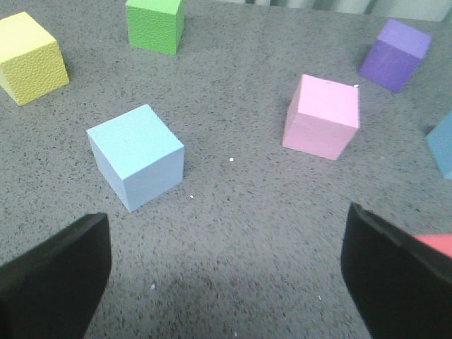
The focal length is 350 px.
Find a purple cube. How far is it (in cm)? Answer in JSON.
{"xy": [399, 49], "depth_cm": 43.4}
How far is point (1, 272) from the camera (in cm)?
6.6
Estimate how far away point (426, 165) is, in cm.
40.6
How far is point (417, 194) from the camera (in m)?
0.38
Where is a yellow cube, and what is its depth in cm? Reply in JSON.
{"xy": [32, 63], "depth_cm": 35.3}
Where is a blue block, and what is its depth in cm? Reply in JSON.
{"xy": [138, 155], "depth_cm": 28.9}
